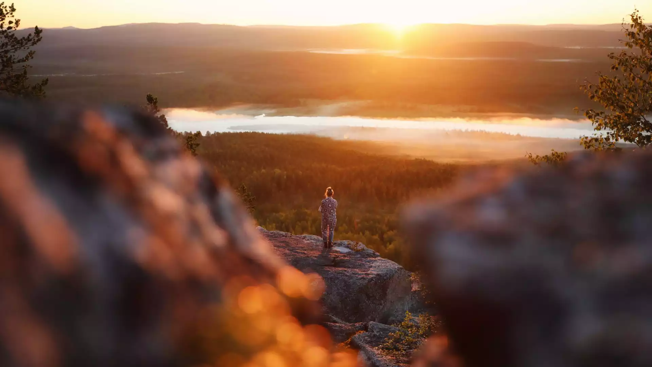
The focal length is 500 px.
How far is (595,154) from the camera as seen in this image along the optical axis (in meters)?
1.40

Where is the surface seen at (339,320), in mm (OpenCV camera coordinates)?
(343, 3507, 12922)

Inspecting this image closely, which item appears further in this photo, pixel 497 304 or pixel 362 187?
pixel 362 187

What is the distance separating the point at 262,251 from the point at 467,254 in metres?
0.73

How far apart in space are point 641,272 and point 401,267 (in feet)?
51.1

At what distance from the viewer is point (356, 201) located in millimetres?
72562

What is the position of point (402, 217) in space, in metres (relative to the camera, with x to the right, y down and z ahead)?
(0.21, 0.09, 1.39)

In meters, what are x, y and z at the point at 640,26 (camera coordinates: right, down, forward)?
(9.75, -4.86, 15.66)

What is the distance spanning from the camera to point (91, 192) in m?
1.10

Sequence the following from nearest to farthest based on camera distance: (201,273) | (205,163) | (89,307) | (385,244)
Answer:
(89,307) → (201,273) → (205,163) → (385,244)

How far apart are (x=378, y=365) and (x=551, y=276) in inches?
301

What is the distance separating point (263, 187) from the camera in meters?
71.9

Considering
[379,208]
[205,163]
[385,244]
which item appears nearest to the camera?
[205,163]

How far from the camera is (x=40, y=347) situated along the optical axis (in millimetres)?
881

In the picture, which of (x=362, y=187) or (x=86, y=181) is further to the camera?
(x=362, y=187)

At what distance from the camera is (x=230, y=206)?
168 centimetres

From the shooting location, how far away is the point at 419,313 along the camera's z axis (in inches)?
609

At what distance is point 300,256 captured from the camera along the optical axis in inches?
624

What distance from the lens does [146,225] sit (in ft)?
3.84

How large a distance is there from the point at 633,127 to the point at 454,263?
16.9m

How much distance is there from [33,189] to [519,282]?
103cm

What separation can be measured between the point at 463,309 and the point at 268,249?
2.61 ft

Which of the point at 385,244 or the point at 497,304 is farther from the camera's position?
the point at 385,244
